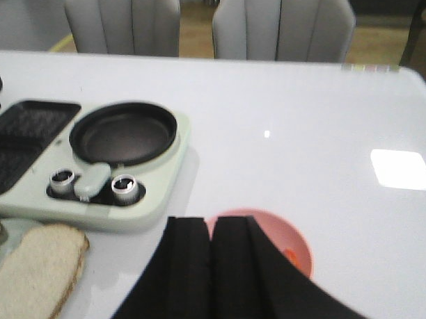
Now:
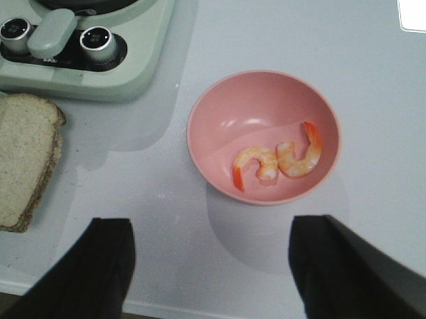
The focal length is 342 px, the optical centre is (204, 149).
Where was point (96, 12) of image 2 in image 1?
[124, 165]
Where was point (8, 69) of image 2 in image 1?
[50, 204]
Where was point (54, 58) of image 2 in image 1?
[89, 197]
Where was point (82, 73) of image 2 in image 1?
[109, 208]
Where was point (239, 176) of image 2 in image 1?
hidden
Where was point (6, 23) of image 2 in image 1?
[58, 170]
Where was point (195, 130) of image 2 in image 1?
hidden
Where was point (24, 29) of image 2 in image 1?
[69, 177]
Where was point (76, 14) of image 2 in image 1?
[111, 167]
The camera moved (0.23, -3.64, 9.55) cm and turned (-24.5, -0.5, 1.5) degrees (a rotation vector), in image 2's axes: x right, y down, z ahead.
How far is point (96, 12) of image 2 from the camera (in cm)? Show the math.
Match in image 1: (124, 165)
Lens distortion: small
Corrected for the turn = (124, 165) rotated by (24.5, 0.5, -1.5) degrees = (120, 15)
Parallax in x = 120 - 96 = 24 px
Pixels from centre = 120 - 204 = -84 px
Depth = (focal length × move right - pixels from centre × move ahead) / parallax = (342 × 0.23 - (-84) × 9.55) / 24 = (78.66 - (-802.2)) / 24 = 880.86 / 24 = 36.7 cm
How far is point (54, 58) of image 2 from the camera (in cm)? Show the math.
Match in image 1: (89, 197)
Lens distortion: small
Corrected for the turn = (89, 197) rotated by (24.5, 0.5, -1.5) degrees = (88, 51)
Parallax in x = 88 - 54 = 34 px
Pixels from centre = 88 - 204 = -116 px
Depth = (focal length × move right - pixels from centre × move ahead) / parallax = (342 × 0.23 - (-116) × 9.55) / 34 = (78.66 - (-1107.8)) / 34 = 1186.46 / 34 = 34.9 cm
